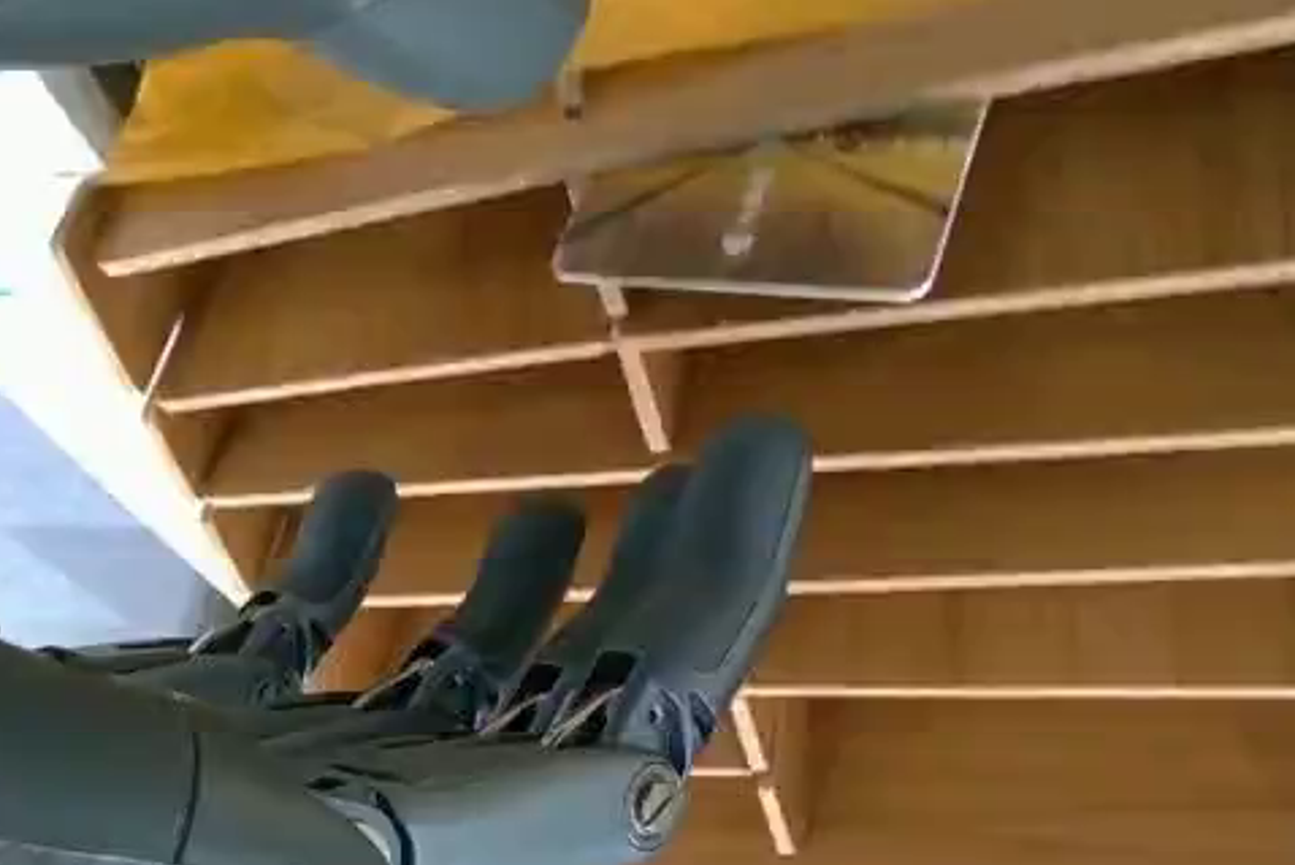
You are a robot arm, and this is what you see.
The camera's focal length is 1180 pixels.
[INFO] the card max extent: 57 mm
